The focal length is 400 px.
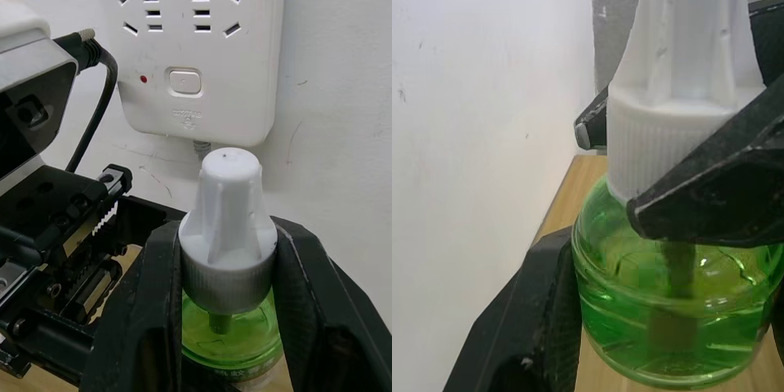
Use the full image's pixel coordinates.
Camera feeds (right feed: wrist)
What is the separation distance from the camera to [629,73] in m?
0.061

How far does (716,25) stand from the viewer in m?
0.054

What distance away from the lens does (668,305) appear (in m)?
0.065

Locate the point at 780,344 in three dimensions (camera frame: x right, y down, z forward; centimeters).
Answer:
(3.8, 2.9, 7.5)

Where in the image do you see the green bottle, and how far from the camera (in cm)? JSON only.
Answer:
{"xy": [673, 305], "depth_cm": 6.5}

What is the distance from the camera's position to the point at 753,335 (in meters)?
0.070

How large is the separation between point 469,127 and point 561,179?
0.240m

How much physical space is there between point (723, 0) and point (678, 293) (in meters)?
0.044

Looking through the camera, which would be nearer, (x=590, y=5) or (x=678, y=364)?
(x=678, y=364)

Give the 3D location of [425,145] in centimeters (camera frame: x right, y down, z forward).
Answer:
(-9.5, -2.9, 25.0)

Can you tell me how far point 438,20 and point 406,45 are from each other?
0.034 meters

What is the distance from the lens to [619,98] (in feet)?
0.199

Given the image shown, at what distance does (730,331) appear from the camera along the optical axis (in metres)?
0.068

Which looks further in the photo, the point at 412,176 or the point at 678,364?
the point at 412,176

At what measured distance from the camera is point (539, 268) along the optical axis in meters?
0.073

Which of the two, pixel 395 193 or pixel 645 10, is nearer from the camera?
pixel 645 10

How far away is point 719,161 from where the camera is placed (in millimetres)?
52
